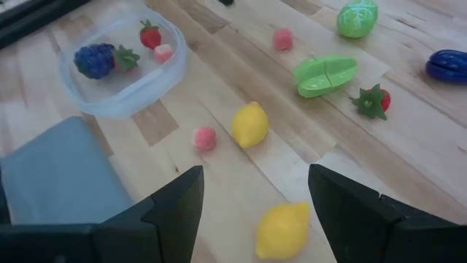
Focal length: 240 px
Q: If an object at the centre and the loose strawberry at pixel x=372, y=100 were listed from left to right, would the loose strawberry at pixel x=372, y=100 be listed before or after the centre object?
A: after
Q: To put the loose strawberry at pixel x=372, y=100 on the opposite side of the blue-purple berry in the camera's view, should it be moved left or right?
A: left
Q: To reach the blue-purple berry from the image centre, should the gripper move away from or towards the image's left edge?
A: towards
